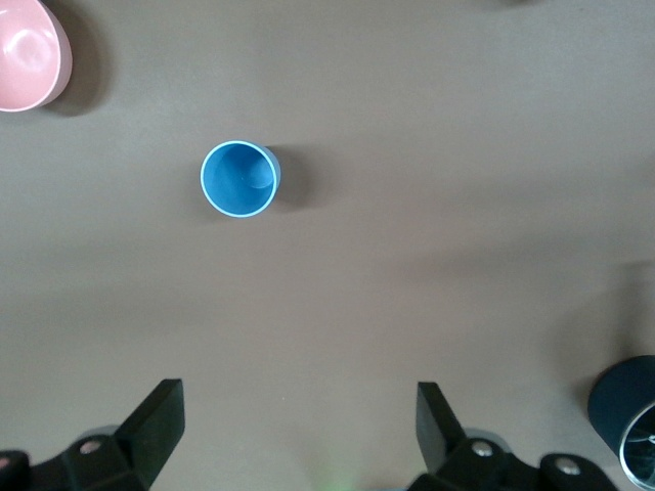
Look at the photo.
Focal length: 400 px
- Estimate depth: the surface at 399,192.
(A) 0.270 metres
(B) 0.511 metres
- B
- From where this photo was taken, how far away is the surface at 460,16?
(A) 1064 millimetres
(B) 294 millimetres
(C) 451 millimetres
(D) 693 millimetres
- C
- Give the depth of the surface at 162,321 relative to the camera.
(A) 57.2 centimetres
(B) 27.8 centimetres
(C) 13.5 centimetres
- A
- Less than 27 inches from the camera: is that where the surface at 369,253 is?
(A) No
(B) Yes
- B
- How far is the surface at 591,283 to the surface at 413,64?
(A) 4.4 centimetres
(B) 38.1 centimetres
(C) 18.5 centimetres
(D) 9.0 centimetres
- B
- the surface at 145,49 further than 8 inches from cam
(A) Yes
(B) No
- A
